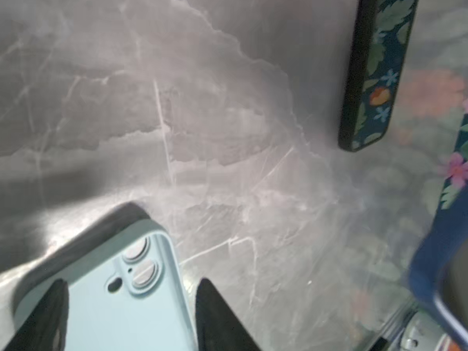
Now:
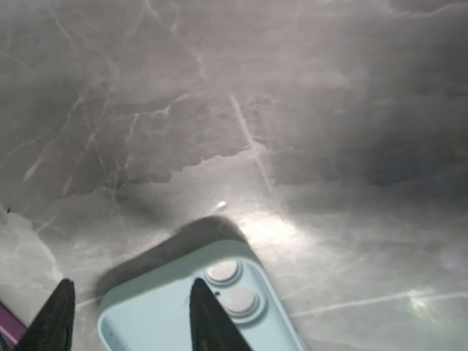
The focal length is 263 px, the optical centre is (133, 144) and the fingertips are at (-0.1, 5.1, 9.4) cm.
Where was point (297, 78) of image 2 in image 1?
[194, 80]
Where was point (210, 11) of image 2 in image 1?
[150, 6]
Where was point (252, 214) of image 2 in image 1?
[155, 185]
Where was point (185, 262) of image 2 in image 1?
[113, 243]
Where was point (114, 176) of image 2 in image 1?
[43, 138]
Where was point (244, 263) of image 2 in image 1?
[152, 236]
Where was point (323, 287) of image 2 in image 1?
[188, 243]
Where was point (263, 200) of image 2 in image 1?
[163, 173]
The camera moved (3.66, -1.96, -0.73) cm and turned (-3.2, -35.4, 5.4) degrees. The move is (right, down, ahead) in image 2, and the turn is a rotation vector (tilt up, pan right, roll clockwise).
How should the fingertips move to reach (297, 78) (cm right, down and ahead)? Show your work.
Match in image 1: (194, 80)
Lens distortion: small
With the camera's turn undone = (194, 80) rotated by (3.2, 35.4, -5.4) degrees = (421, 12)
Disparity in x = 421 - 297 = 124 px
Pixels from centre = 421 - 133 = 288 px
Depth = (focal length * move right - pixels from centre * move ahead) / disparity = (263 * 3.66 - 288 * (-0.73)) / 124 = (962.58 - (-210.24)) / 124 = 1172.82 / 124 = 9.5 cm
Right of the camera = (x - centre x) * depth / focal length = (297 - 133) * 9.5 / 263 = 5.9 cm
Down from the camera = (y - centre y) * depth / focal length = (78 - 144) * 9.5 / 263 = -2.4 cm
From the fingertips = (right, down, depth) - fingertips = (5.9, -2.4, 9.5) - (-0.1, 5.1, 9.4) = (6.0, -7.5, 0.1) cm
Between the fingers? no
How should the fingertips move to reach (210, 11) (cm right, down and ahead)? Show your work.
Match in image 1: (150, 6)
Lens distortion: small
With the camera's turn undone = (150, 6) rotated by (3.2, 35.4, -5.4) degrees = (330, -65)
Disparity in x = 330 - 210 = 120 px
Pixels from centre = 330 - 133 = 197 px
Depth = (focal length * move right - pixels from centre * move ahead) / disparity = (263 * 3.66 - 197 * (-0.73)) / 120 = (962.58 - (-143.81)) / 120 = 1106.39 / 120 = 9.2 cm
Right of the camera ~ 2.7 cm
Down from the camera ~ -4.4 cm
From the fingertips = (right, down, depth) - fingertips = (2.7, -4.4, 9.2) - (-0.1, 5.1, 9.4) = (2.8, -9.5, -0.2) cm
Between the fingers? no
